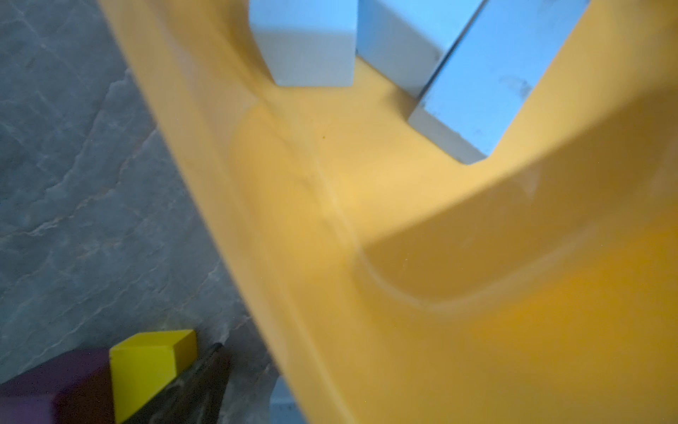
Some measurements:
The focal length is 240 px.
Q: Check the distance from my fingertips to the yellow tray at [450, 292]. In mm, please. Roughly is fine. Leave out the unit.
A: 49
Q: Required end-effector translation to the light-blue block at [302, 31] (mm)? Roughly is fine.
A: left 10, up 101, forward 18
Q: Distance from the end of the fingers to the yellow block at [152, 357], please. In mm, please. Roughly is fine. Leave out the unit.
A: 67
Q: Is the fingertip distance to the purple block at [62, 392] shorter than 100 mm? Return a boolean.
A: true
